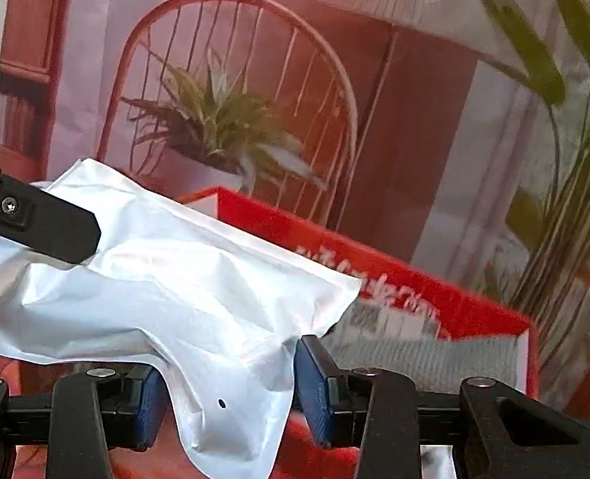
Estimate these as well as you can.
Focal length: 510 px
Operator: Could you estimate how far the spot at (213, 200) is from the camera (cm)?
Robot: It's roughly 46.2 cm from the lens.
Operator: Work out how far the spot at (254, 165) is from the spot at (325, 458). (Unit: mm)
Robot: About 539 mm, straight-line.
